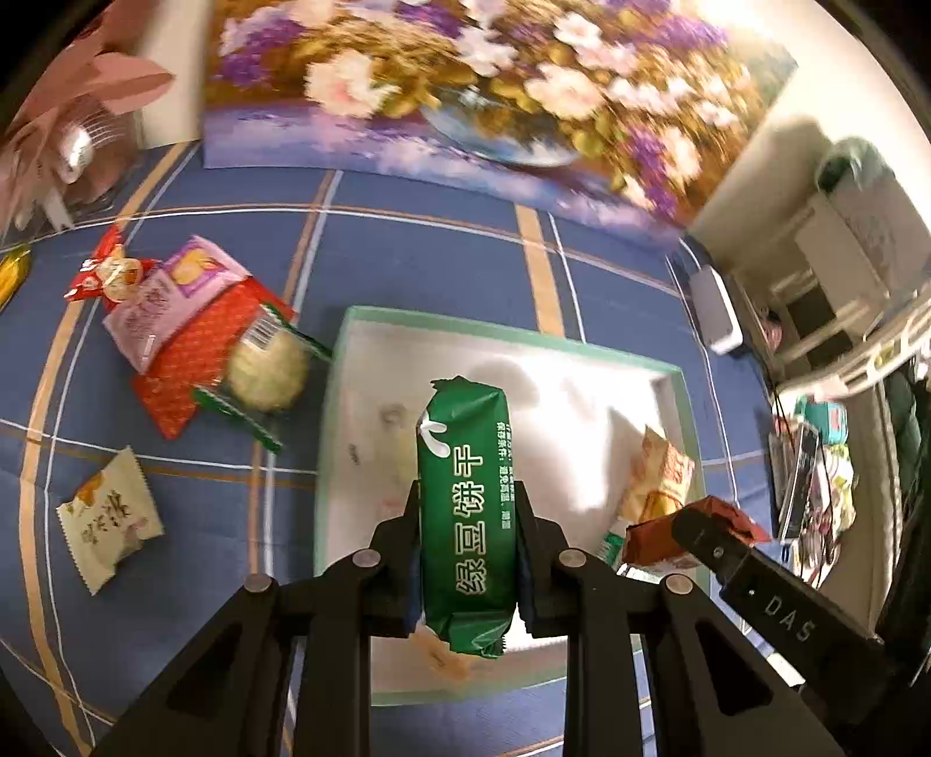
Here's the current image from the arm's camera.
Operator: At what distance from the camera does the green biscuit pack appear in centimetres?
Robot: 9.5 centimetres
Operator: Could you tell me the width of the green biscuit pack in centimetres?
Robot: 2.5 centimetres
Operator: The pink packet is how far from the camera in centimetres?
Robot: 18.0 centimetres
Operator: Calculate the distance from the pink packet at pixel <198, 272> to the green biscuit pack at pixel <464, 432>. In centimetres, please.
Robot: 21.9 centimetres
